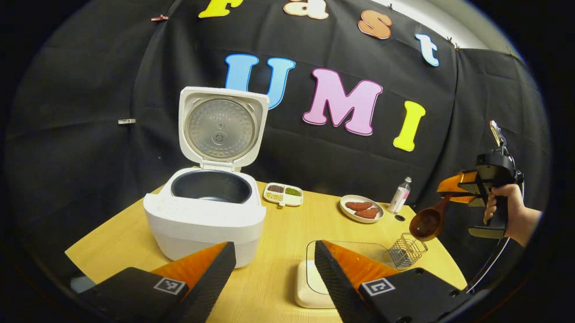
Ranking the spot at column 302, row 63 and the spot at column 303, row 255 by depth, the farther comes out as the spot at column 302, row 63.
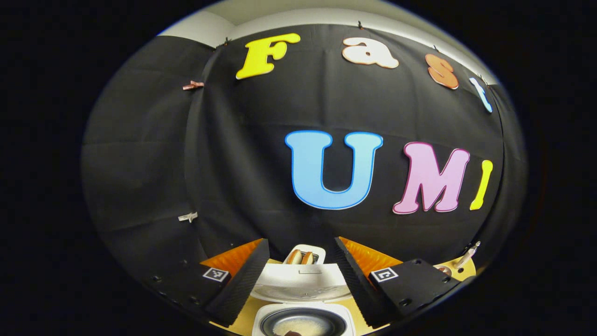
Ranking the spot at column 235, row 244 and the spot at column 296, row 119 by depth, the farther comes out as the spot at column 235, row 244.
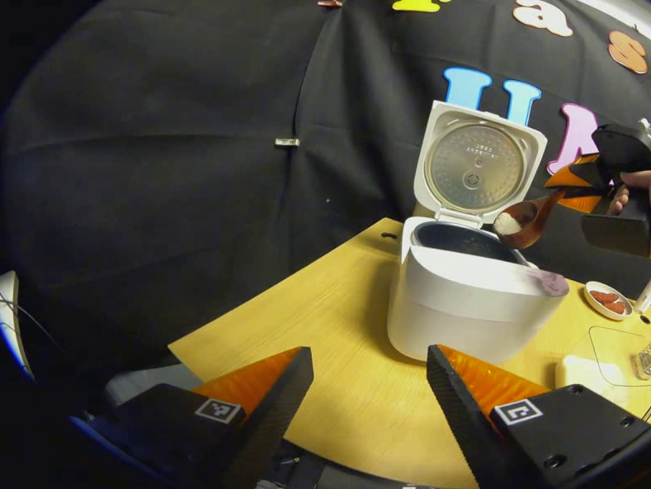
Ranking the spot at column 209, row 316 and the spot at column 466, row 416 by depth, the farther comes out as the spot at column 209, row 316.
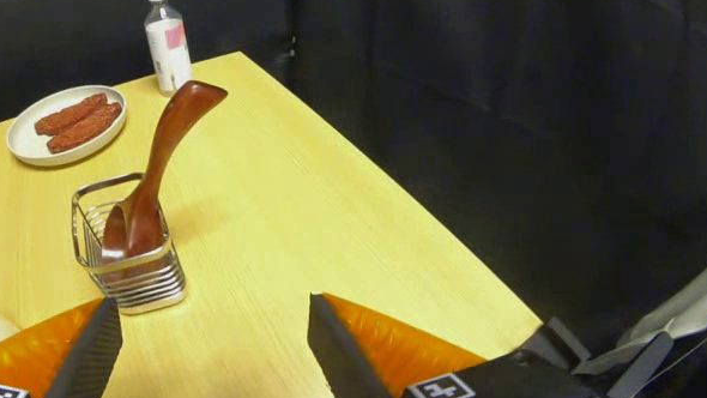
Ranking the spot at column 139, row 277 and the spot at column 488, row 28 by depth, the farther comes out as the spot at column 488, row 28.
